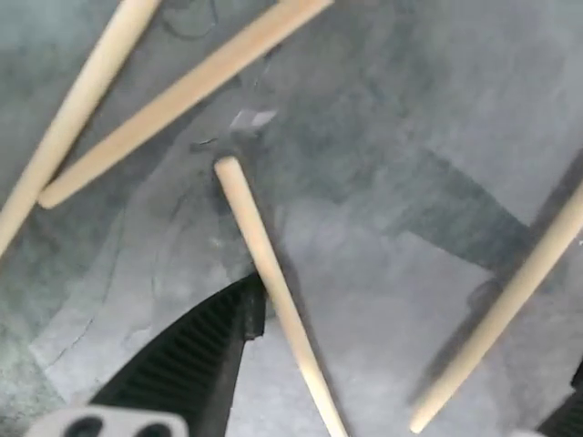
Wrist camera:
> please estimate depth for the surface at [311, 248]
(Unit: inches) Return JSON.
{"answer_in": 4.3}
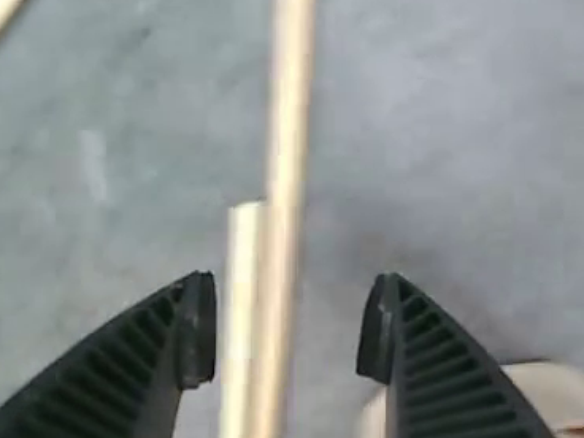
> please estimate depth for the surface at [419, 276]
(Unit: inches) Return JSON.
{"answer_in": 8.1}
